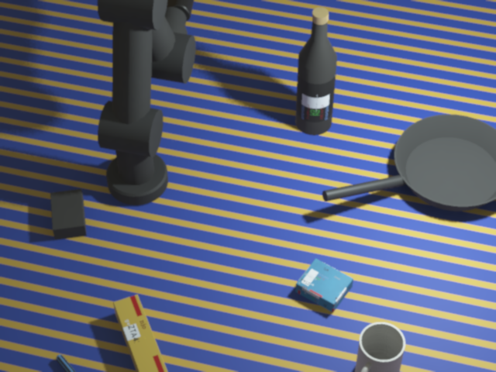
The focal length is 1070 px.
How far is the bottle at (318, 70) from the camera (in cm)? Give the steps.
Actual span ≈ 7.4 cm
Endpoints: (298, 69), (336, 72)
Apparent span = √((336 - 298)² + (72 - 69)²) = 38 px
Distance from the camera = focal length × actual span / apparent span = 1070 × 7.4 / 38 = 208.4 cm
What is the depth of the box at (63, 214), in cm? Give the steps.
Actual span ≈ 6.0 cm
Endpoints: (52, 215), (83, 213)
Apparent span = √((83 - 52)² + (215 - 213)²) = 31 px
Distance from the camera = focal length × actual span / apparent span = 1070 × 6.0 / 31 = 207.1 cm
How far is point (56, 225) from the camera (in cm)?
202.4
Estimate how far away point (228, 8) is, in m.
2.457
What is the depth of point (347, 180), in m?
2.132
